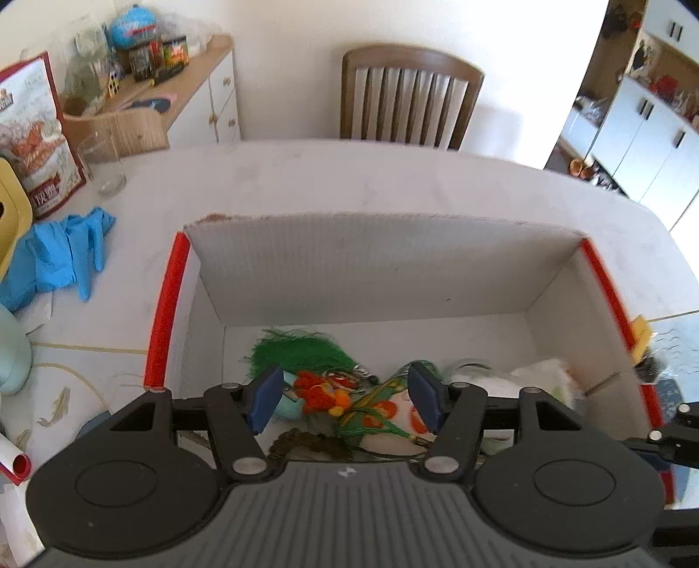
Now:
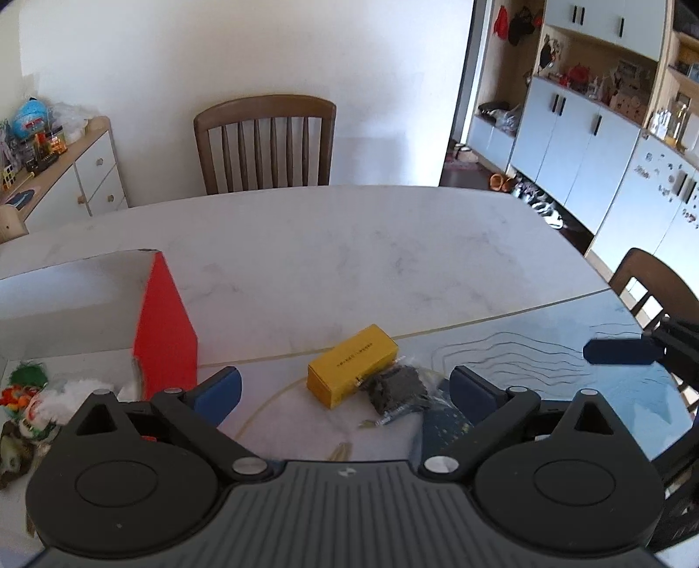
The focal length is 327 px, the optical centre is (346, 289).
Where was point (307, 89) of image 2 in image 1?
[453, 51]
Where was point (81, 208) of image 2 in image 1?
[211, 127]
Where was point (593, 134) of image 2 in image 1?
[674, 147]
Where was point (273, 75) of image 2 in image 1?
[423, 30]
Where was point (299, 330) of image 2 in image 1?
hidden
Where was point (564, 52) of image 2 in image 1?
[655, 59]
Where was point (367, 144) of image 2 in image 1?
[491, 115]
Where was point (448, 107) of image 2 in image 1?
[569, 96]
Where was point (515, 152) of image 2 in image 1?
[597, 142]
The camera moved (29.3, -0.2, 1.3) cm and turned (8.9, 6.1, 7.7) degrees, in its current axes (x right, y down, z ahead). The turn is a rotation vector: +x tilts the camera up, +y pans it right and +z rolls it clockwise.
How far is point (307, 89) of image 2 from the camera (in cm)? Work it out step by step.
In image 1: (453, 51)
Lens distortion: too large to triangulate
Depth by eye ≈ 96.3 cm
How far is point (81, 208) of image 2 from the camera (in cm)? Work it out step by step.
In image 1: (211, 127)
Lens distortion: too large to triangulate
Depth by eye ≈ 65.7 cm
